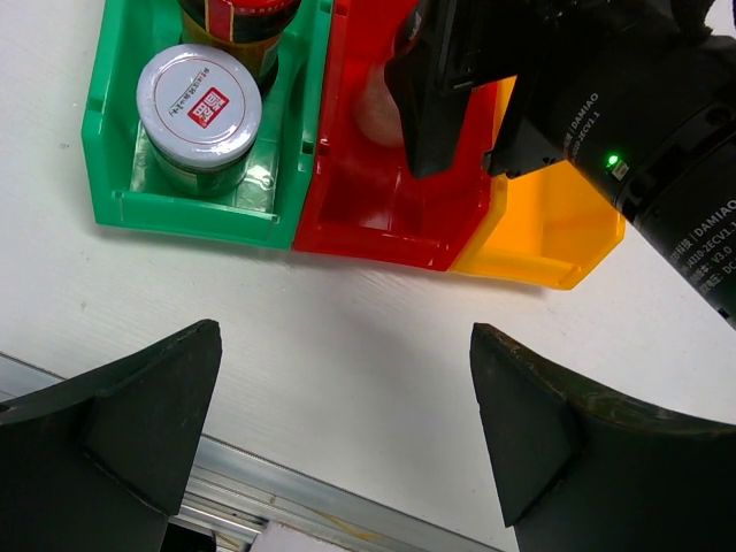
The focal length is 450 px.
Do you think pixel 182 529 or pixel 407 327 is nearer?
pixel 182 529

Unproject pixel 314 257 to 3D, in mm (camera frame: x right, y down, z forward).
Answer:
(-34, -18, 343)

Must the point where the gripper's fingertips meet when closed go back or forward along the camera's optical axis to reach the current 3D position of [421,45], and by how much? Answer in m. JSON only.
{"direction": "forward", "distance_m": 0.040}

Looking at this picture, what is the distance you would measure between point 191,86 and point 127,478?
196 mm

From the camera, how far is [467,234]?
12.41 inches

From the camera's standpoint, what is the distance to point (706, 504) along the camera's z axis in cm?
5.2

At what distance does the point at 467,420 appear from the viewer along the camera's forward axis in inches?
14.96

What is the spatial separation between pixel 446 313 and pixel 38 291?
11.55 inches

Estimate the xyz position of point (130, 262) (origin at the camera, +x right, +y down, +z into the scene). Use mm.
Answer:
(-154, -12, 302)

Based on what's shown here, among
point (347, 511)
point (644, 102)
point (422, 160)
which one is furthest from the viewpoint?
point (347, 511)

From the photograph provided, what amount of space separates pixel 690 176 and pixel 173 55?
0.23 metres

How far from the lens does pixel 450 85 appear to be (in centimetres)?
17.2

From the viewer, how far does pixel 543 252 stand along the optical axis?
0.40m

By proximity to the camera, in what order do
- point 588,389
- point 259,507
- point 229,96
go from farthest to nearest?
point 259,507, point 229,96, point 588,389

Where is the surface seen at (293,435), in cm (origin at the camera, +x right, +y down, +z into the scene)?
(-4.8, 11.4, 33.3)

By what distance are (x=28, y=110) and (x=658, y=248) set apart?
35.6 cm

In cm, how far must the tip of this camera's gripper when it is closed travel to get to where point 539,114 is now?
11.5

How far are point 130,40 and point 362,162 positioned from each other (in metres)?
0.17

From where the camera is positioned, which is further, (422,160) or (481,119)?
(481,119)

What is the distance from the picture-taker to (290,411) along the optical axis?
13.11 inches

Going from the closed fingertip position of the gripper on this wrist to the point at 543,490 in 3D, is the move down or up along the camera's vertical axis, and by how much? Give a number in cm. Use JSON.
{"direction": "down", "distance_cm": 2.5}

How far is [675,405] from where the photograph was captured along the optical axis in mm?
459

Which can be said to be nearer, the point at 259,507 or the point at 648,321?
the point at 259,507

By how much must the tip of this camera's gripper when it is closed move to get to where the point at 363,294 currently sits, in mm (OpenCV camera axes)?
(9, -5, 205)

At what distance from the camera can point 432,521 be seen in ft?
1.20

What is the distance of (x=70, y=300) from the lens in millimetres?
290

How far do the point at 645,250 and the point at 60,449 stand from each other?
511 millimetres
